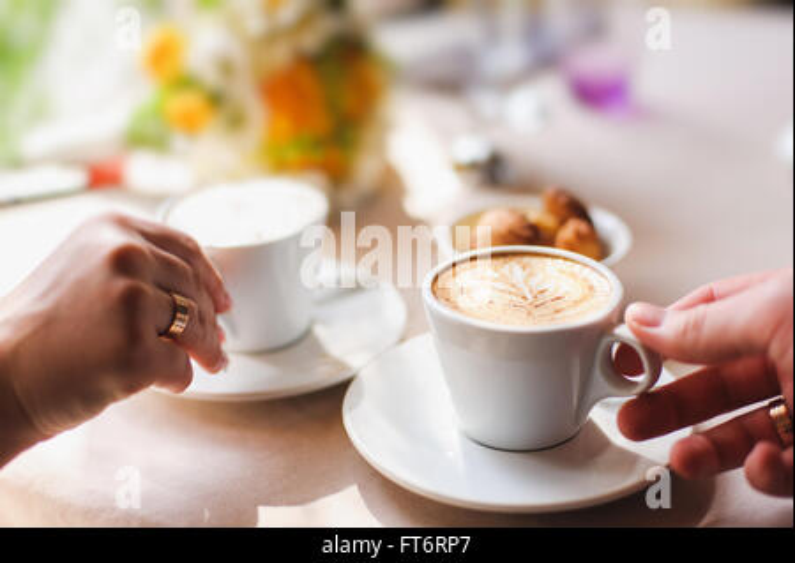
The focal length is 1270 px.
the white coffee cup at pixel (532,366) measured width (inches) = 3.5
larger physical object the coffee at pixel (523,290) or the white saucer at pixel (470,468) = white saucer
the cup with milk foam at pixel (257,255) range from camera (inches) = 25.8
